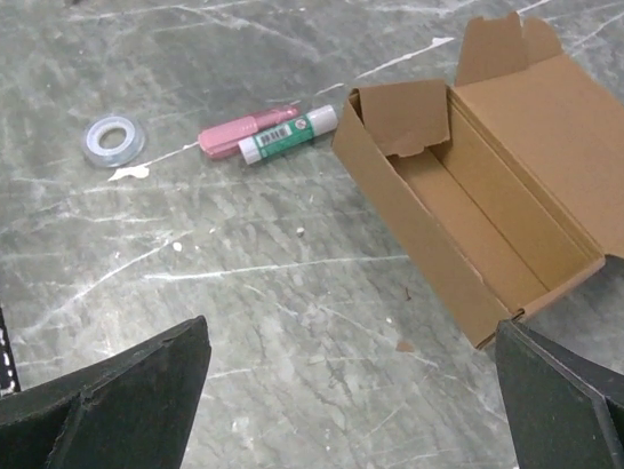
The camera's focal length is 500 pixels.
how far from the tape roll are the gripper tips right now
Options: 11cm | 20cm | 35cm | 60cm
35cm
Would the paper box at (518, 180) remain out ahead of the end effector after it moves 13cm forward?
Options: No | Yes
Yes
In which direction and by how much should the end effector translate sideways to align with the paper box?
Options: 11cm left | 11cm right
11cm right
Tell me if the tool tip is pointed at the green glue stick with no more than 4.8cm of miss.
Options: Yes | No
No
